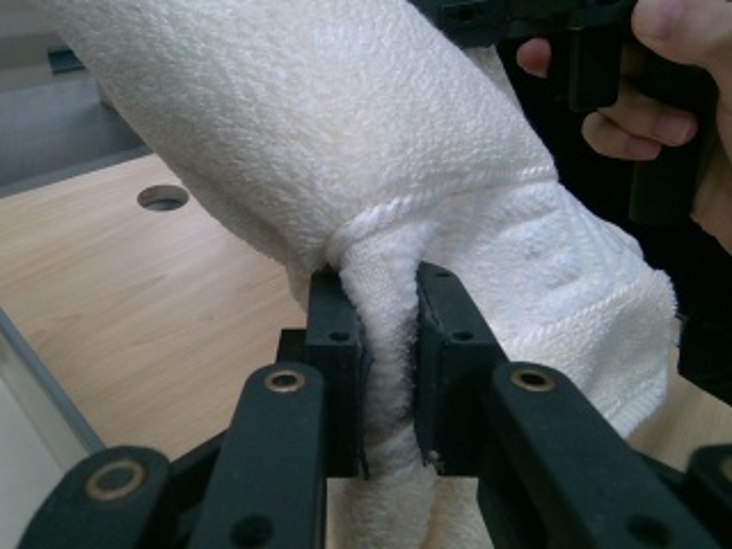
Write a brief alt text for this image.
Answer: A black gripper pinches a white towel above a table, with a person's hand at the upper right.
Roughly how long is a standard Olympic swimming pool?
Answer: An Olympic swimming pool is 50 metres long.
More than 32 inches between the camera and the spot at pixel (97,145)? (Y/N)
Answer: Y.
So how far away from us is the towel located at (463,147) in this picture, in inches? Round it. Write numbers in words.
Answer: Four inches.
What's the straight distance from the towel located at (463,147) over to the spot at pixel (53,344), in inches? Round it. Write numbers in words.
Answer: Thirteen inches.
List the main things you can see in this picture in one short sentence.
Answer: There is a white towel, black gripper jaws, a person's hand holding a black device, and a table with a round hole in it.
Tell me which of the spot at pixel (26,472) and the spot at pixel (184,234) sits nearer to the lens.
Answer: The spot at pixel (26,472).
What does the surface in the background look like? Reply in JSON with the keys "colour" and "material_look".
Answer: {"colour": "light brown", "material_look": "wood grain"}
